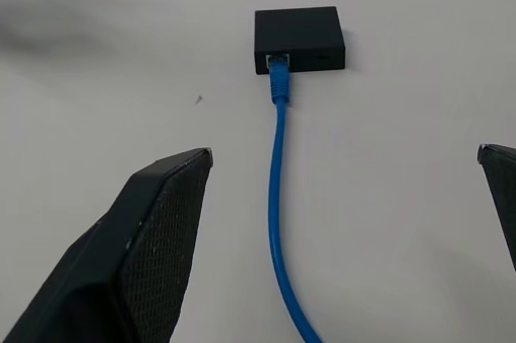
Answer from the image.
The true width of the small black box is five centimetres.
